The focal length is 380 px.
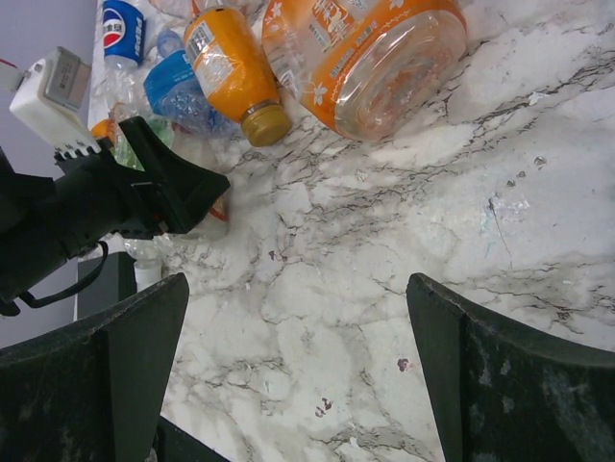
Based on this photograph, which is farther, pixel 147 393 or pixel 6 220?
pixel 6 220

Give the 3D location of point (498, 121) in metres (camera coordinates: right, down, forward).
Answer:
(0.115, -0.069, 0.229)

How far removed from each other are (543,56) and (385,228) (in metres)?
0.140

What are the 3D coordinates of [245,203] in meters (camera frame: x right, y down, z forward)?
(-0.065, -0.030, 0.380)

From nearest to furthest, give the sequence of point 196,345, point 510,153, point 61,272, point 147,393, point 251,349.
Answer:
point 147,393 → point 510,153 → point 251,349 → point 196,345 → point 61,272

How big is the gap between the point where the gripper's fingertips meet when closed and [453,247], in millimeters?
135

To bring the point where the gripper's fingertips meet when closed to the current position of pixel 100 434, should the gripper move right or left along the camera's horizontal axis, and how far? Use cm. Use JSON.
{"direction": "left", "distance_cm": 4.4}

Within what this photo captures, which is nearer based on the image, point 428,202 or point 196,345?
point 428,202

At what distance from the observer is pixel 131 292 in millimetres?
516

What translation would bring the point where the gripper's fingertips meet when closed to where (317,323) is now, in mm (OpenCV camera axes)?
(12, 55, 162)

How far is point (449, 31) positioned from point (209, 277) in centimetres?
32.0

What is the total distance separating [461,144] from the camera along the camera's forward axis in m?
0.243

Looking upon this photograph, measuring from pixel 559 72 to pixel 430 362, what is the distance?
188 mm

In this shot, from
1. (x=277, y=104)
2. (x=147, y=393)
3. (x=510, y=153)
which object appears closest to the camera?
(x=147, y=393)

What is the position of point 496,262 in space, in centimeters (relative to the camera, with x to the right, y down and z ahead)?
(11.2, 1.7, 22.5)

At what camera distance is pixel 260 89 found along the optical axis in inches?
12.45

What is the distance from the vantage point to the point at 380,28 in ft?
0.677

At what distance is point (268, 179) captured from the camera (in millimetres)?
360

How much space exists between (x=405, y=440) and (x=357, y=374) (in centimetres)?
5.3

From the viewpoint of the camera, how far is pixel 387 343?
269mm

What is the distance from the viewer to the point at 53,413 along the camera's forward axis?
7.2cm

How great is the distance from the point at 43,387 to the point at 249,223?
30.8 centimetres

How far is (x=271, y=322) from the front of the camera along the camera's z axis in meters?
0.346

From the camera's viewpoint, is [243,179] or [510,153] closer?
[510,153]

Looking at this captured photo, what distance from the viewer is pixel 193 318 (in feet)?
1.406

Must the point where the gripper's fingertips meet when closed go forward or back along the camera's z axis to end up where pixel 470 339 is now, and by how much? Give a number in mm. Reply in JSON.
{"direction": "back", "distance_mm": 58}

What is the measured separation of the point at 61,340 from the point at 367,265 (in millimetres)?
222
